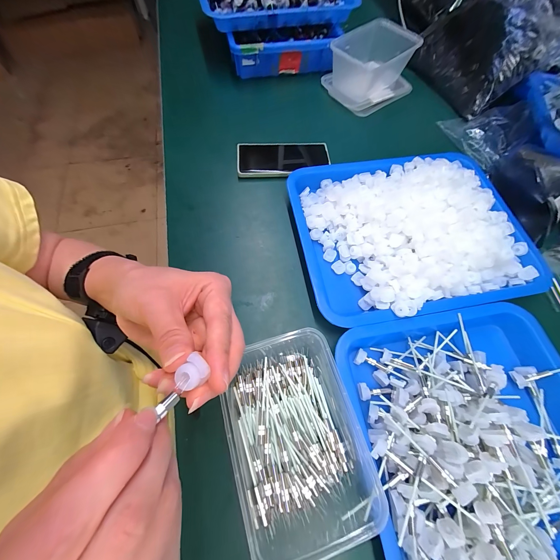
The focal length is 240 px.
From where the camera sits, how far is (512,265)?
0.322 metres

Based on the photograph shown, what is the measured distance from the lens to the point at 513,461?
0.696ft

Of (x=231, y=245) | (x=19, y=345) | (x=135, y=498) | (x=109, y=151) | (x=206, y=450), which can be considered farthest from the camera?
(x=109, y=151)

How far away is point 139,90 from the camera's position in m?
1.214

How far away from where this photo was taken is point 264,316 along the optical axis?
1.035ft

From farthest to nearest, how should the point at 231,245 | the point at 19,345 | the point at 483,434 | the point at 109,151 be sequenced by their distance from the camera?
the point at 109,151 > the point at 231,245 > the point at 483,434 > the point at 19,345

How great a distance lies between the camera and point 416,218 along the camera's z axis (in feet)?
1.073

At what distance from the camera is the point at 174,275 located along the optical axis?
17.3 cm

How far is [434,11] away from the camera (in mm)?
588

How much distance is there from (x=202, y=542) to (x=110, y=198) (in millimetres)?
1424

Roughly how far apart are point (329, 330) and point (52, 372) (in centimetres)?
26.7

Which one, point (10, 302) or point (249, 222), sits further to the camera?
point (249, 222)

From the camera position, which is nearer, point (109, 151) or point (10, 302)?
point (10, 302)

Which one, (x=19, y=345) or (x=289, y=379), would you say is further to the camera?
(x=289, y=379)

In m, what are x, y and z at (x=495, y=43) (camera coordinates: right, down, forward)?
(0.382, -0.420, 0.419)

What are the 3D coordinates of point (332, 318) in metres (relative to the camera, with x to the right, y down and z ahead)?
(0.064, 0.047, 0.288)

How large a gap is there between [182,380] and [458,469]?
248 mm

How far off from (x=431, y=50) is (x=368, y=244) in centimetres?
49.4

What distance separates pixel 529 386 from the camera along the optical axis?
27.9 cm

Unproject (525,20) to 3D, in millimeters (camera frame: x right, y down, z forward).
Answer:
(433, -457, 416)

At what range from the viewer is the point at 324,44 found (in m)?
0.461

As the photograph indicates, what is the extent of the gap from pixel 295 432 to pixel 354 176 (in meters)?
0.368

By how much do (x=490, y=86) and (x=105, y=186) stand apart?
4.894ft
